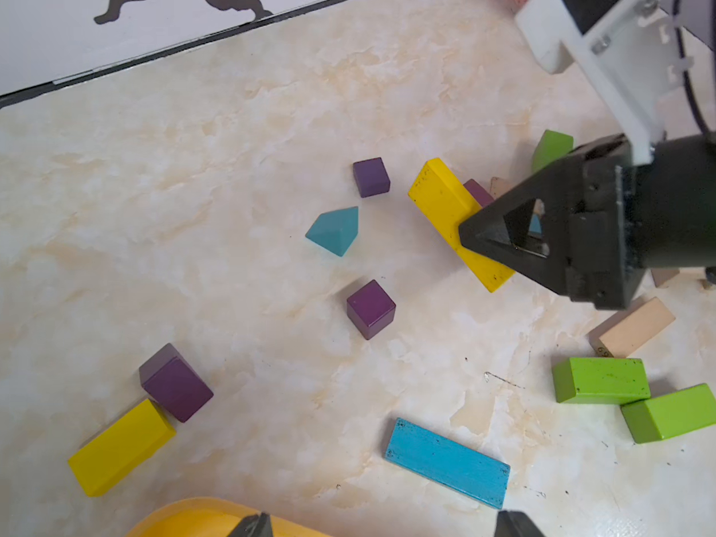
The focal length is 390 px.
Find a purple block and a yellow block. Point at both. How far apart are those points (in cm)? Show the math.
Purple block: at (171, 383), depth: about 27.9 cm
Yellow block: at (137, 435), depth: about 27.0 cm
Gap in the image plane: about 3.9 cm
Depth gap = 27.9 - 27.0 = 0.9 cm
Straight-line distance = sqrt(gap in the image plane^2 + depth gap^2) = sqrt(3.9^2 + 0.9^2) = 4.0 cm
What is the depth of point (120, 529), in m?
0.261
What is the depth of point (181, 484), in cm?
27.4
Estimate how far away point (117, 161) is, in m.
0.375
